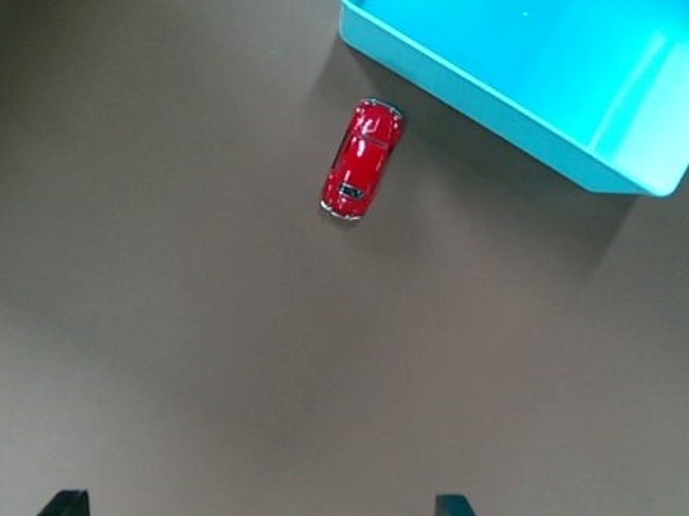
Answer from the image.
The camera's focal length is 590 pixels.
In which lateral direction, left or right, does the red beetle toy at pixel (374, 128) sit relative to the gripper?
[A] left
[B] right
B

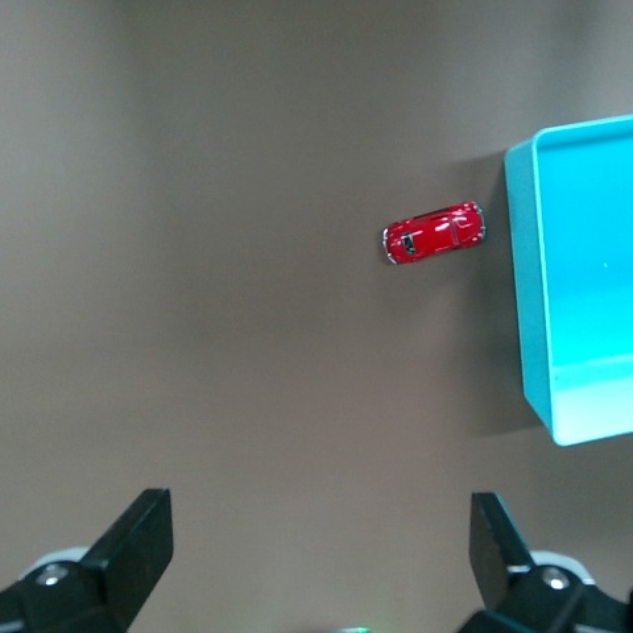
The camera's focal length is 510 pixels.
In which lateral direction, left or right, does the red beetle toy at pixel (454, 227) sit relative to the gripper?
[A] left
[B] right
B

